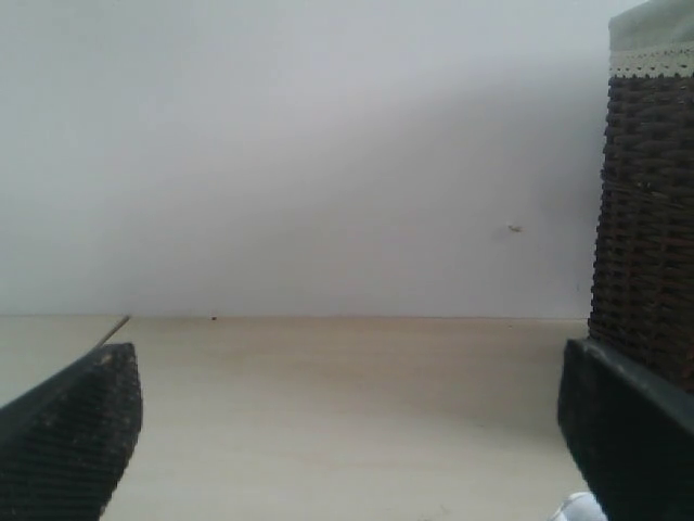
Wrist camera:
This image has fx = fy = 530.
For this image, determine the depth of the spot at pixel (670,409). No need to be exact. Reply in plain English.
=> It's 3 inches away.
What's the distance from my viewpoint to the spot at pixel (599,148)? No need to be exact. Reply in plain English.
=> About 25 inches from the camera.
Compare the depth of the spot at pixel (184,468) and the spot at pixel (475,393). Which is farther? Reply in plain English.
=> Farther: the spot at pixel (475,393)
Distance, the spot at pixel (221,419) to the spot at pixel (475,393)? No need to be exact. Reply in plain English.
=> Around 10 inches, point to point.
